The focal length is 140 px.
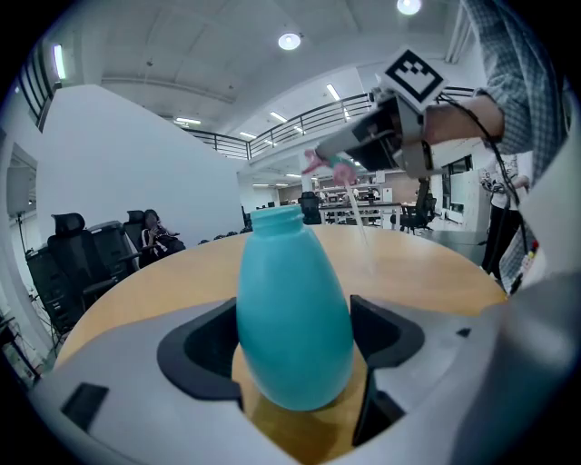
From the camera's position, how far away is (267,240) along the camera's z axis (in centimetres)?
7.2

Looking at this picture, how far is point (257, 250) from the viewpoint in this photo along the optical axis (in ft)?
0.238

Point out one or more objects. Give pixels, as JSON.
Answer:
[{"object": "teal spray bottle", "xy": [295, 318]}]

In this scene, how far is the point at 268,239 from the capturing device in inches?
2.82

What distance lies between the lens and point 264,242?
0.072 m

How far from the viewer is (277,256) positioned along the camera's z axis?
6.9 cm

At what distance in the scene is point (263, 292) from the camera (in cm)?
6.7
